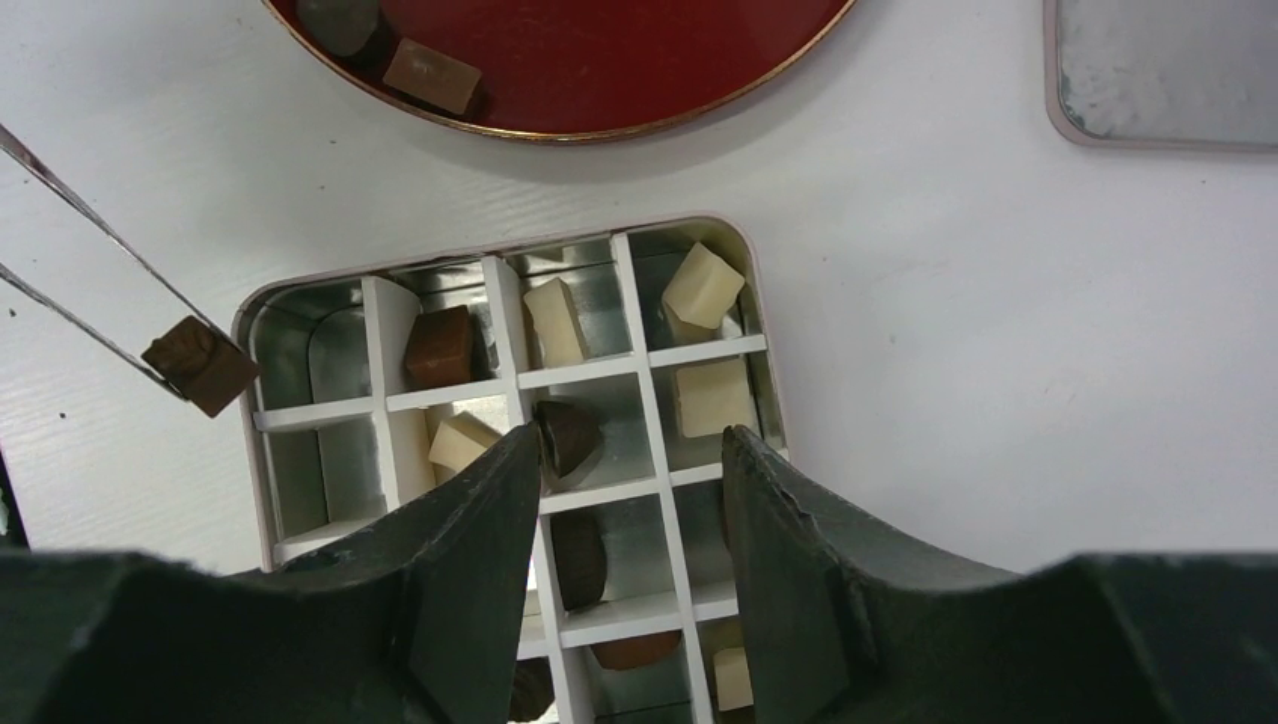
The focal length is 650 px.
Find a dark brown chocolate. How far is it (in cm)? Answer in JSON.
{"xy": [440, 338], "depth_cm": 24.5}
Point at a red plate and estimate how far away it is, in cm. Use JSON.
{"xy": [605, 68], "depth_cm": 28.0}
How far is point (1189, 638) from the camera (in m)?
0.031
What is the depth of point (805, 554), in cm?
7.7
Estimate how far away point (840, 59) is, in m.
0.286
